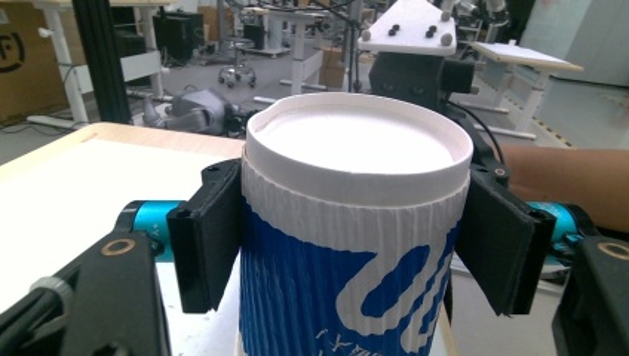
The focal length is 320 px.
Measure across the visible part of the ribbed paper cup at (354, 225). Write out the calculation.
Actual size ≈ 5.5 cm
Endpoints: (245, 223), (457, 227)
Size in pixels = sqrt((457 - 245)^2 + (227 - 223)^2) = 212 px
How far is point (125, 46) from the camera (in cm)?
239.3
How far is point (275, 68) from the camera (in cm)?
406.2
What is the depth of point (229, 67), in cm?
353.3
